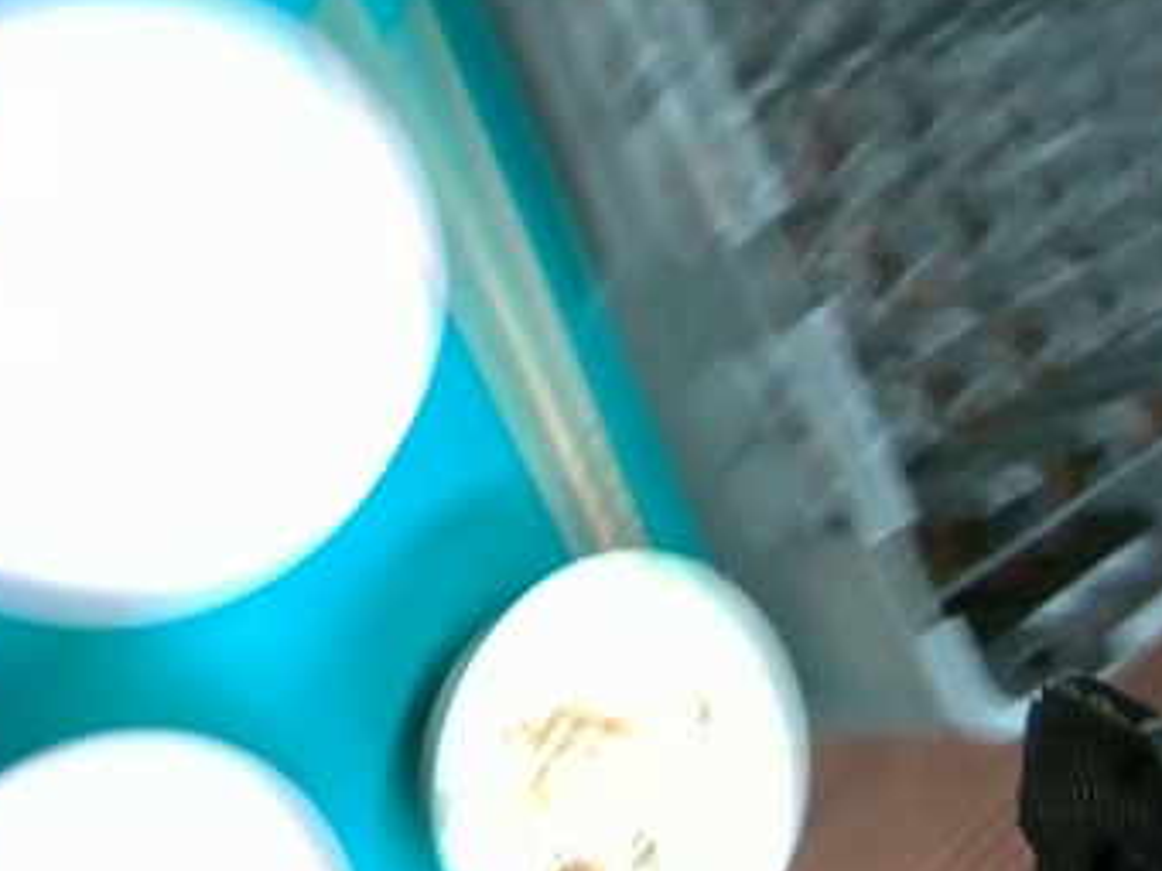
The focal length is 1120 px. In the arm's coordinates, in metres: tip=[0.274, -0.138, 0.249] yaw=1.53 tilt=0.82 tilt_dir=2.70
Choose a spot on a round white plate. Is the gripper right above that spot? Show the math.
Round white plate: pixel (134, 835)
Going straight down, the gripper lands at: (153, 658)
Gap right in the image ≈ -0.005 m
Gap up in the image ≈ -0.041 m
Image right, in the arm's axes = (cos(yaw), sin(yaw)) = (cos(1.53), sin(1.53)) = (0.041, 0.999)
Image up, in the arm's axes = (-sin(yaw), cos(yaw)) = (-0.999, 0.041)
Move = gap right × image right + gap up × image up = -0.005 × (0.041, 0.999) + (-0.041) × (-0.999, 0.041) = (0.041, -0.007) m
Target = tip + move = (0.274, -0.138) + (0.041, -0.007) = (0.315, -0.145) m
Distance to move = √(0.041² + (-0.007)²) = 0.042 m
Lined up (within 0.02 m)? 0.042 ≥ 0.02, so no
